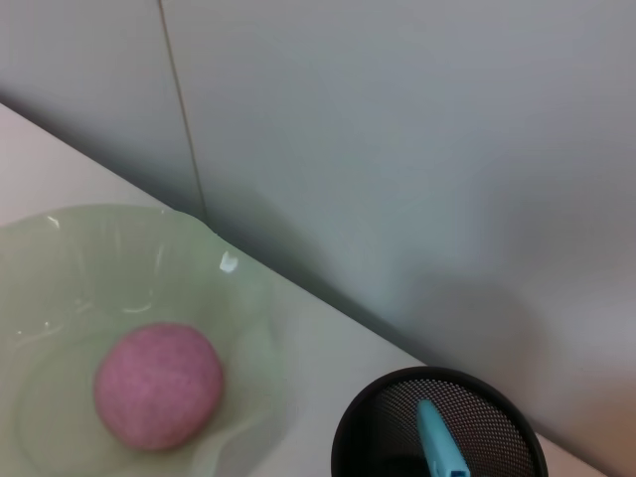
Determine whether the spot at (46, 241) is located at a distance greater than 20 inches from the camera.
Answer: no
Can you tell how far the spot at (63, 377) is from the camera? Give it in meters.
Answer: 0.362 meters
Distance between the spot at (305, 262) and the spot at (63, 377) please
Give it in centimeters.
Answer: 16.8 centimeters
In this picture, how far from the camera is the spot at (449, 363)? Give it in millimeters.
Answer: 383 millimeters
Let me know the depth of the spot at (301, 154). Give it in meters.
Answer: 0.345 meters
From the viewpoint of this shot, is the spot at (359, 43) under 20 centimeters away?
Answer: no
